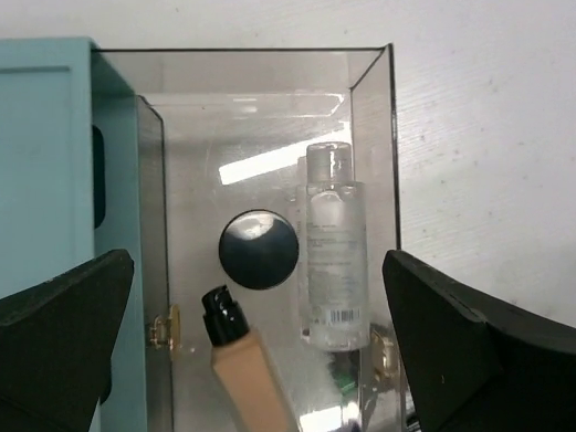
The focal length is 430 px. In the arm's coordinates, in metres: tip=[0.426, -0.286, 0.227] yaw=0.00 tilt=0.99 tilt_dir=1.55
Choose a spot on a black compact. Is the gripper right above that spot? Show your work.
Black compact: at (259, 248)
Where the gripper would land: (264, 258)
Offset right in the image ≈ -0.003 m
Offset up in the image ≈ 0.006 m
Image right, in the arm's axes = (cos(yaw), sin(yaw)) = (cos(0.00), sin(0.00)) = (1.000, 0.000)
Image up, in the arm's axes = (-sin(yaw), cos(yaw)) = (0.000, 1.000)
Move = offset right * image right + offset up * image up = -0.003 * (1.000, 0.000) + 0.006 * (0.000, 1.000) = (-0.003, 0.006) m
Target = tip + move = (0.426, -0.286) + (-0.003, 0.006) = (0.423, -0.280) m
Distance to move = sqrt((-0.003)^2 + 0.006^2) = 0.007 m
Lined up (within 0.02 m)? 0.007 < 0.02, so yes
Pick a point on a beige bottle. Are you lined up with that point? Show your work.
Beige bottle: at (263, 419)
Where the gripper would land: (264, 258)
Offset right in the image ≈ -0.001 m
Offset up in the image ≈ -0.089 m
Image right, in the arm's axes = (cos(yaw), sin(yaw)) = (cos(0.00), sin(0.00)) = (1.000, 0.000)
Image up, in the arm's axes = (-sin(yaw), cos(yaw)) = (0.000, 1.000)
Move = offset right * image right + offset up * image up = -0.001 * (1.000, 0.000) + (-0.089) * (0.000, 1.000) = (-0.001, -0.089) m
Target = tip + move = (0.426, -0.286) + (-0.001, -0.089) = (0.425, -0.375) m
Distance to move = sqrt((-0.001)^2 + (-0.089)^2) = 0.089 m
Lined up (within 0.02 m)? 0.089 >= 0.02, so no
